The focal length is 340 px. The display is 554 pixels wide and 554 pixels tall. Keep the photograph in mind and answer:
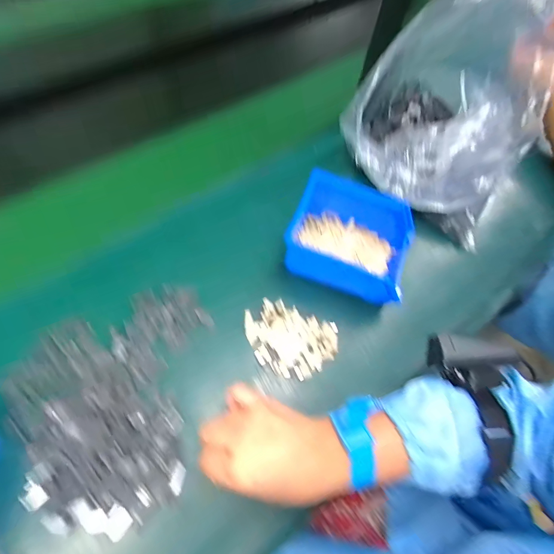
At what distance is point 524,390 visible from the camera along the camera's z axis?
10.96 inches

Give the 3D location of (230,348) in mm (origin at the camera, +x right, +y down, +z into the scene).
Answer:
(-49, 75, 357)

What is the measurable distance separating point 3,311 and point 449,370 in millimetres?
430

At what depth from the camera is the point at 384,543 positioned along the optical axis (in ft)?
1.054

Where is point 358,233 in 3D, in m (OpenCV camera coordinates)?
(0.102, -0.055, 0.426)

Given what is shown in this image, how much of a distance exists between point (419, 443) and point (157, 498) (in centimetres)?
22.2

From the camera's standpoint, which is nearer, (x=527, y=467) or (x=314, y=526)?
(x=527, y=467)

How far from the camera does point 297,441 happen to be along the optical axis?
0.877 feet

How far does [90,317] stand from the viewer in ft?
1.145

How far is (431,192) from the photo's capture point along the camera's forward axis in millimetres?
417

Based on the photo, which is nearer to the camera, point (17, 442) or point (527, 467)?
point (527, 467)

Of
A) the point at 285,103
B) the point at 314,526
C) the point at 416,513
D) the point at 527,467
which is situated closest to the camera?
the point at 527,467

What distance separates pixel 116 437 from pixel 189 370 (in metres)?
0.083

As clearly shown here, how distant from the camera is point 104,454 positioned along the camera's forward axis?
29.0cm

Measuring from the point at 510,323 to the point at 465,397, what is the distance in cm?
57.7

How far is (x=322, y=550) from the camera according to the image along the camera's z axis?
1.104ft

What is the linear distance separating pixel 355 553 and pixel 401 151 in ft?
1.485

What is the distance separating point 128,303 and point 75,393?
98mm

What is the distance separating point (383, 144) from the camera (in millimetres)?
465

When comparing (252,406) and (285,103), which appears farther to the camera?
(285,103)

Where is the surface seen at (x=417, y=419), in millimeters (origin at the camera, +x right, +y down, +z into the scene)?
(111, 113, 267)

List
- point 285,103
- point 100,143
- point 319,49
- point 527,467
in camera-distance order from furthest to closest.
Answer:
point 319,49 → point 100,143 → point 285,103 → point 527,467

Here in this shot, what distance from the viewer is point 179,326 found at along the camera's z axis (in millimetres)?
356
